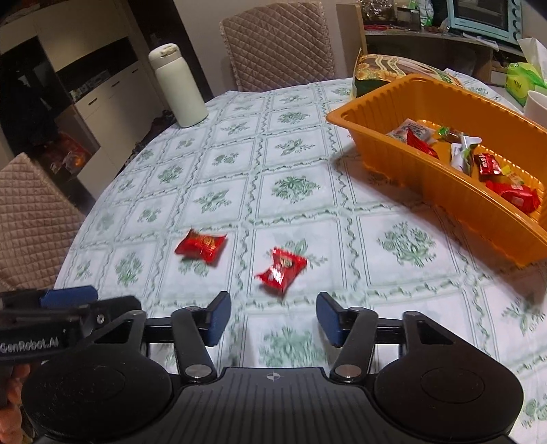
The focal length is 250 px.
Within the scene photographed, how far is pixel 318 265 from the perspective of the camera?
213 millimetres

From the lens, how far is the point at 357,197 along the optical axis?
246mm

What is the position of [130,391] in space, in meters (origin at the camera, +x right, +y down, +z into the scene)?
(-0.033, 0.036, 0.044)

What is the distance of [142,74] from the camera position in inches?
85.85

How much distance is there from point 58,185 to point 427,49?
8.910 feet

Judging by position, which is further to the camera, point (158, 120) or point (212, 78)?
point (158, 120)

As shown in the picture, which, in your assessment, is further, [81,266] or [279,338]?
[81,266]

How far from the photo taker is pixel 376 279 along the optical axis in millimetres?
191

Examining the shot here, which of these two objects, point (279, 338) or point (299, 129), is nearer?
point (279, 338)

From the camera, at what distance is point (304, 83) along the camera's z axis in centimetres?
94.8

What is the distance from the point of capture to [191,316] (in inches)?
3.50

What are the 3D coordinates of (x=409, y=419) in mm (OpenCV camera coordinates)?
(28, 38, 37)

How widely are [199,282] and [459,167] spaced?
28.7 cm

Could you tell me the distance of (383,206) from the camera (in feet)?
0.759

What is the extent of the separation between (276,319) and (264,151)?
0.236 metres

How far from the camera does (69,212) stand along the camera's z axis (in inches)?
28.63

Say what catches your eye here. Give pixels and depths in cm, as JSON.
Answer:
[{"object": "white bottle", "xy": [178, 87], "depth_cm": 41.5}, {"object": "orange tray", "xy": [444, 191], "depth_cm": 18.6}, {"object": "quilted chair", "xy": [278, 44], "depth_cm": 83.0}]

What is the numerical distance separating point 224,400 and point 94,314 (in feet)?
0.391
